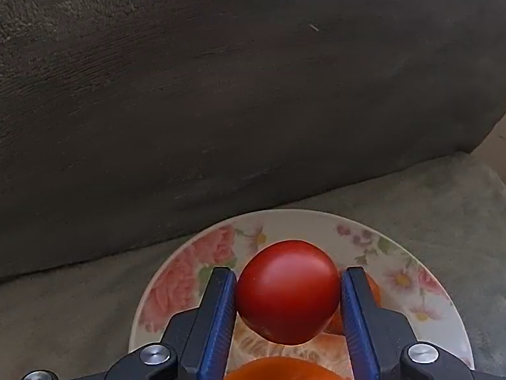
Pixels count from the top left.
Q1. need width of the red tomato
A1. about 3 centimetres

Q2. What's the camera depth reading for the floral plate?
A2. about 19 centimetres

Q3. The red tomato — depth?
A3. about 11 centimetres

